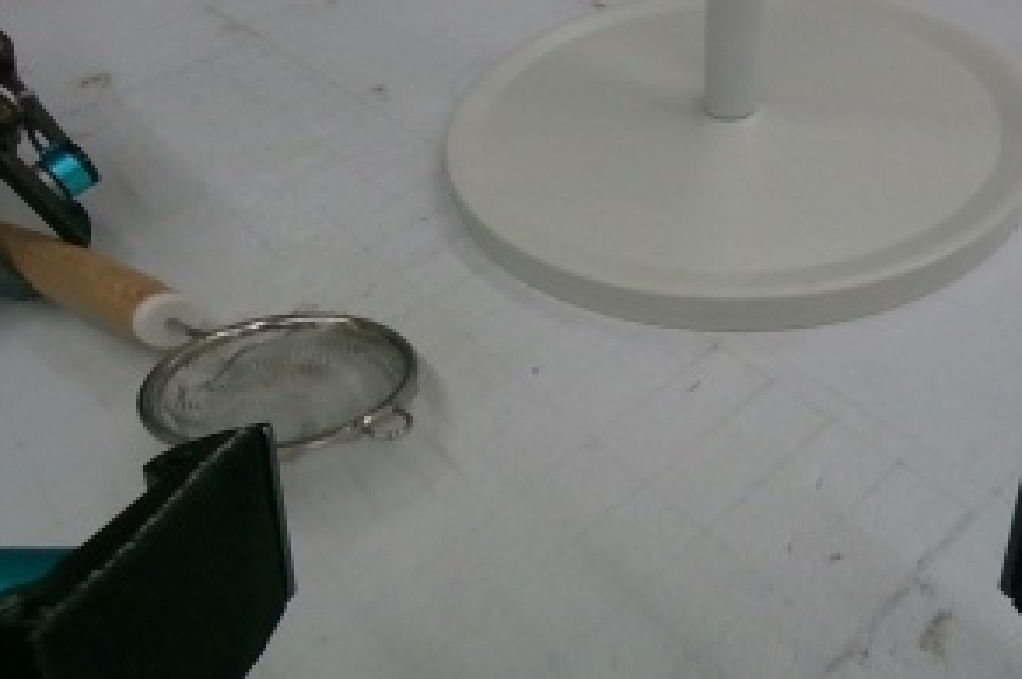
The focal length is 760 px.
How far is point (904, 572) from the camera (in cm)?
16.6
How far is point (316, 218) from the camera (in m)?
0.28
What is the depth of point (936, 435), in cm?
18.8
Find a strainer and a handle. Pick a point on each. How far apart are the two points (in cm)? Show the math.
Strainer: at (309, 372), depth ≈ 22.6 cm
Handle: at (92, 285), depth ≈ 23.7 cm
Difference in the image plane ≈ 7.7 cm
Depth difference = 23.7 − 22.6 = 1.1 cm
Distance = √(difference in the image plane² + depth difference²) = √(7.7² + 1.1²) = 7.8 cm
